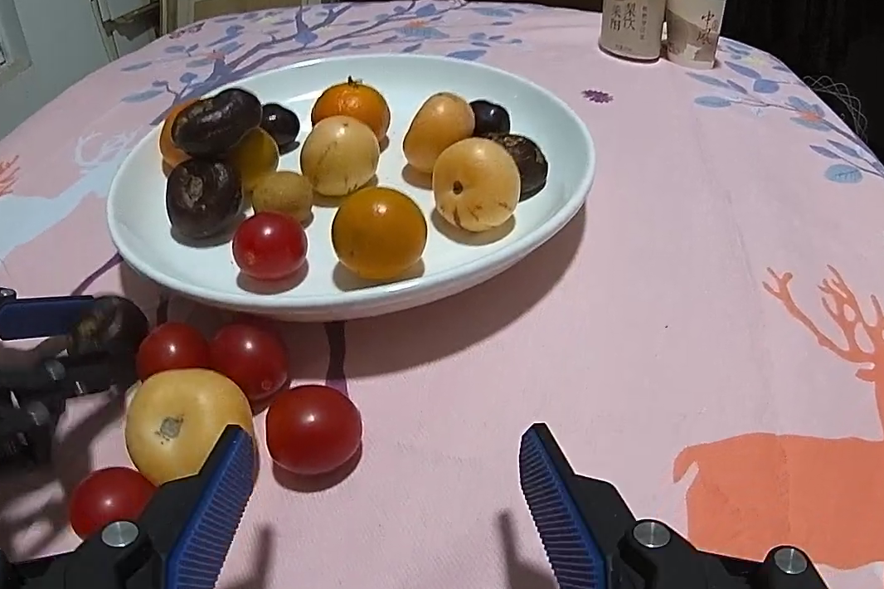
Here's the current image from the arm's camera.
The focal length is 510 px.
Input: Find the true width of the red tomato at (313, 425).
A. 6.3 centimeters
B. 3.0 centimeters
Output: B.
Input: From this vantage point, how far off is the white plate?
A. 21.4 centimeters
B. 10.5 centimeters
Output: A.
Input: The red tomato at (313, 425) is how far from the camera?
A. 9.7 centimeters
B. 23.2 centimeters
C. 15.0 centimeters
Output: C.
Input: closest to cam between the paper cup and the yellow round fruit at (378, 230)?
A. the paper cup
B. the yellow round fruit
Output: B.
